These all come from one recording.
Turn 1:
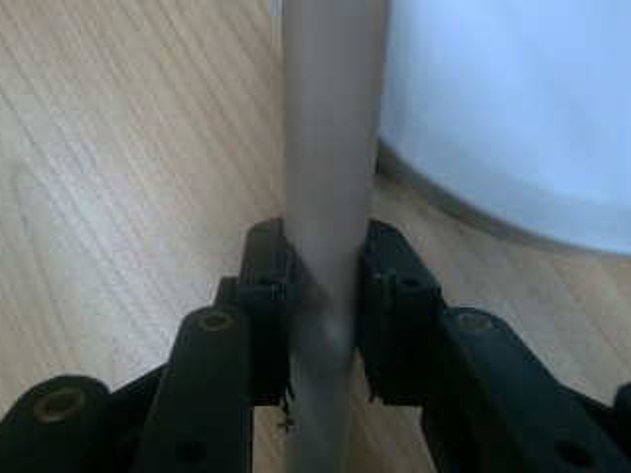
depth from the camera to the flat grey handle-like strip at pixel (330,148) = 7cm
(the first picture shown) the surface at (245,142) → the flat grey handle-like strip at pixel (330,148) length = 6cm
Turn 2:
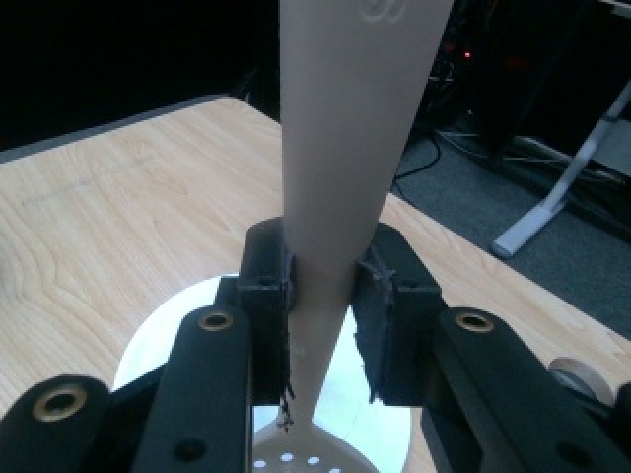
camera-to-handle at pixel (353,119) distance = 7cm
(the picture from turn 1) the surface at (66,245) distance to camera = 11cm
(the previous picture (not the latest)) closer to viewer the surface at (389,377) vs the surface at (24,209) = the surface at (389,377)
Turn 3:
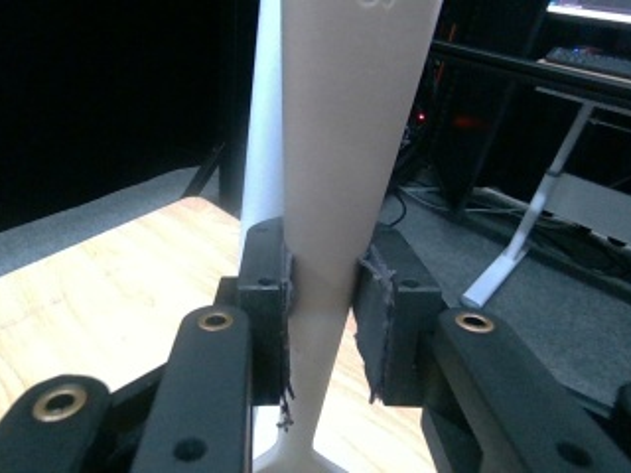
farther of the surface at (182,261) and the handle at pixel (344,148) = the surface at (182,261)
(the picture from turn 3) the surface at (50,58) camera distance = 116cm
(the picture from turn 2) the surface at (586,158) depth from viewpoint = 144cm
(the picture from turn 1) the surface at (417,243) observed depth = 12cm
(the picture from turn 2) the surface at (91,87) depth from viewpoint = 130cm
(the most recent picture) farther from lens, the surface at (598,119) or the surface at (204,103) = the surface at (204,103)
